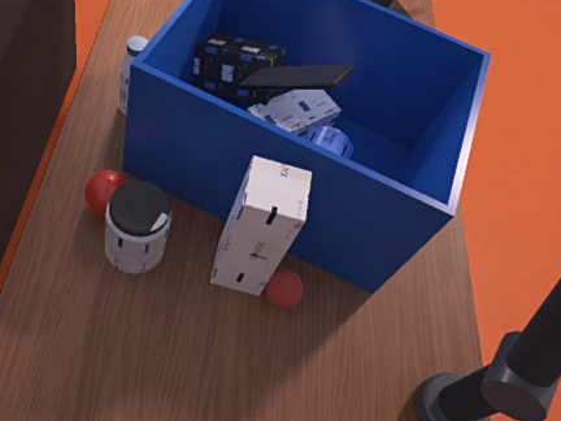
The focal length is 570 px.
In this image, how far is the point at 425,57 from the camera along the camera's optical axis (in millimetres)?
847

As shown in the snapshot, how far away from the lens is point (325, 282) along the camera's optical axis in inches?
32.16

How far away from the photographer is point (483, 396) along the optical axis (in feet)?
2.090

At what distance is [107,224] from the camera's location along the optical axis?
674mm

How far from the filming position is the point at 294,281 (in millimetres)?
749

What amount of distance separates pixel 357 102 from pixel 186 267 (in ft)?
1.324

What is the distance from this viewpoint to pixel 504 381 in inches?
23.67

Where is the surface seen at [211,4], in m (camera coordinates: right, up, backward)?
(-0.102, 0.305, -0.824)

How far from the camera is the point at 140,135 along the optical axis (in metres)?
0.736

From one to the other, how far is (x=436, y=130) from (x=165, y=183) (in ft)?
1.341

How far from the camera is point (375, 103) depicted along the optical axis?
94.2cm

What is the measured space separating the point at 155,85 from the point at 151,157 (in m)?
0.141

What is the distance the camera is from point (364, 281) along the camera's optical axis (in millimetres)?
810

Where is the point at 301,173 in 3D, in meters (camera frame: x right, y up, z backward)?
(0.023, 0.042, -0.642)

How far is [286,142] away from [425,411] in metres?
0.368

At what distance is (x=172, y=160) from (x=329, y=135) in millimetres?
237

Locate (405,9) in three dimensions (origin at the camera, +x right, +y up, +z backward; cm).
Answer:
(25.7, 41.6, -120.2)
